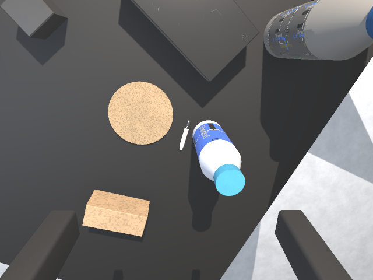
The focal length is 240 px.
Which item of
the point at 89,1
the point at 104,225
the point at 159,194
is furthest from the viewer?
the point at 159,194

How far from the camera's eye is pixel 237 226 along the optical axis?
0.448 metres

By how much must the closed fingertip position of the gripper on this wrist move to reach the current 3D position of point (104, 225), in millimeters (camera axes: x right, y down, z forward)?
(-124, 93, 254)

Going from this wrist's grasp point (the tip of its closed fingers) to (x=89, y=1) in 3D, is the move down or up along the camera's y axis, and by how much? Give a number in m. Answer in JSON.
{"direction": "up", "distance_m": 0.219}

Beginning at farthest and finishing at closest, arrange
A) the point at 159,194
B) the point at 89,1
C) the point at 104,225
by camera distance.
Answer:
the point at 159,194, the point at 104,225, the point at 89,1

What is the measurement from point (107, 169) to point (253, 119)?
246 millimetres

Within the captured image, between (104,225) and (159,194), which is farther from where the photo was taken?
(159,194)

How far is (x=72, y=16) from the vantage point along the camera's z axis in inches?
12.42

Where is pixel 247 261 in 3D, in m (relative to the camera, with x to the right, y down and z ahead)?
(0.327, 0.655, 1.293)

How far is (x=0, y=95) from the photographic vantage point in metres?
0.342

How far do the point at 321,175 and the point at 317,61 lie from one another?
0.946 m

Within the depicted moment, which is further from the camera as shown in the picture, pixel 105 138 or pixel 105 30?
pixel 105 138

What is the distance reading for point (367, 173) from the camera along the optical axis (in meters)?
1.154

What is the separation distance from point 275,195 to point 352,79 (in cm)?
22.1

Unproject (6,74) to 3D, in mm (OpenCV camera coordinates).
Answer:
(-249, -91, 333)

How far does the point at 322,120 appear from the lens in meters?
0.388

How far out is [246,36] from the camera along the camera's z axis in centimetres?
29.1

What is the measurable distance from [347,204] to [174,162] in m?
1.197

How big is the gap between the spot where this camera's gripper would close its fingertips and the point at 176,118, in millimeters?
262

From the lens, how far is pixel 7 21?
0.312 meters

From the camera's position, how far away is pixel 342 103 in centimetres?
102.8

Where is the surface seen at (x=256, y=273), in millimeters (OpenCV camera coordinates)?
(386, 732, 1324)

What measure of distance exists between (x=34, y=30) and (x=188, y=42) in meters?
0.180

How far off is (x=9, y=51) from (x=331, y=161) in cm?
122.8

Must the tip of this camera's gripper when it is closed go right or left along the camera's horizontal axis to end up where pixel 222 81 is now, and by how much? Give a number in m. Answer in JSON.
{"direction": "right", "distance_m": 0.057}

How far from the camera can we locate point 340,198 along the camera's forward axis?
1.195m
